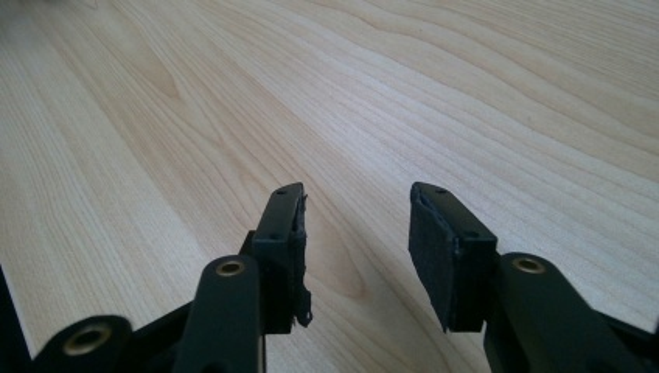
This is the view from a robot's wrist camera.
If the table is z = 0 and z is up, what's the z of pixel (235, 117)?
0 mm

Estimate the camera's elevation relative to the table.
132 mm

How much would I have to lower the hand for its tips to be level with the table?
29 mm

